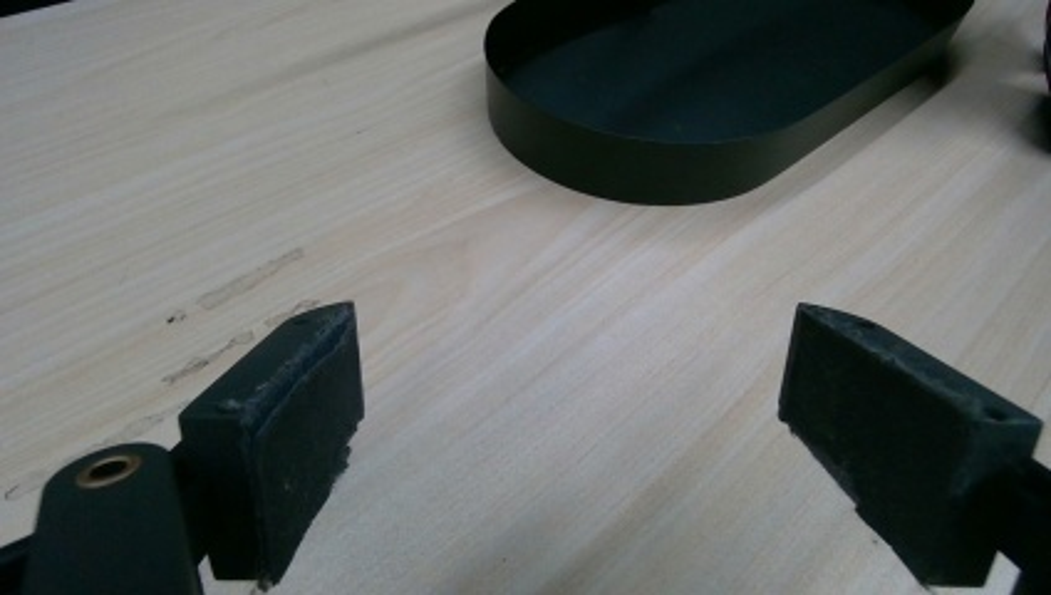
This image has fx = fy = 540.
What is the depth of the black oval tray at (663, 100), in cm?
26.2
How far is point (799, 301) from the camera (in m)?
0.195
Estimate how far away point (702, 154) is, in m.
0.206
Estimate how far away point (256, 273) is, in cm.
20.1
